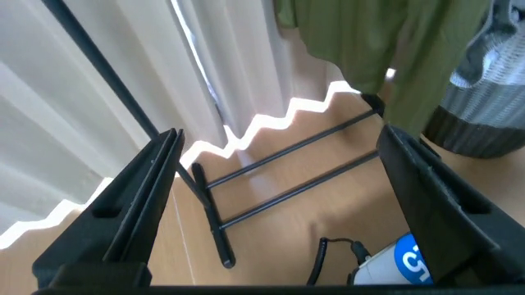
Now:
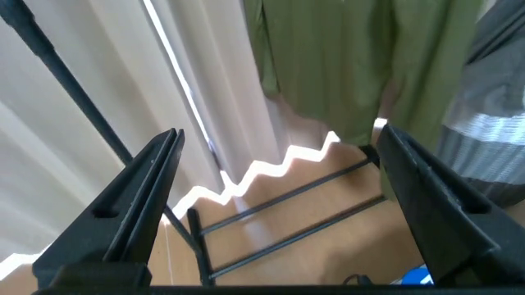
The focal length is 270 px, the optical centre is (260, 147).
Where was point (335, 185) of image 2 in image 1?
[340, 136]
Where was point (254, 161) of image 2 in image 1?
[257, 115]
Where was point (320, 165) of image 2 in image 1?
[324, 115]
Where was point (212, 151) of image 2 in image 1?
[214, 102]
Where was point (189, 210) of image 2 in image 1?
[193, 164]
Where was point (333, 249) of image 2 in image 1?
[339, 197]
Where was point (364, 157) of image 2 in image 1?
[369, 108]
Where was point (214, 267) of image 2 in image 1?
[223, 218]
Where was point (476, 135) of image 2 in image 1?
[493, 77]
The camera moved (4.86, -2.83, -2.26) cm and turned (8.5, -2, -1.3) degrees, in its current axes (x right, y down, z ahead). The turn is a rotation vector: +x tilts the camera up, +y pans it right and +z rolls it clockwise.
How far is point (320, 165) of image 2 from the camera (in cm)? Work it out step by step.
Match in image 1: (324, 115)
Lens distortion: small
With the camera's turn undone = (324, 115) rotated by (-8.5, 2, 1.3) degrees = (334, 157)
Parallax in x = 334 − 320 = 14 px
Pixels from centre = 334 − 260 = 74 px
Depth = (focal length × move right − pixels from centre × move ahead) ÷ parallax = (270 × 4.86 − 74 × (-2.26)) ÷ 14 = (1312.2 − (-167.24)) ÷ 14 = 1479.44 ÷ 14 = 105.7 cm
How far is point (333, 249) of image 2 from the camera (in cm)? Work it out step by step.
Match in image 1: (339, 197)
Lens distortion: small
With the camera's turn undone = (339, 197) rotated by (-8.5, 2, 1.3) degrees = (351, 243)
Parallax in x = 351 − 333 = 18 px
Pixels from centre = 351 − 260 = 91 px
Depth = (focal length × move right − pixels from centre × move ahead) ÷ parallax = (270 × 4.86 − 91 × (-2.26)) ÷ 18 = (1312.2 − (-205.66)) ÷ 18 = 1517.86 ÷ 18 = 84.3 cm
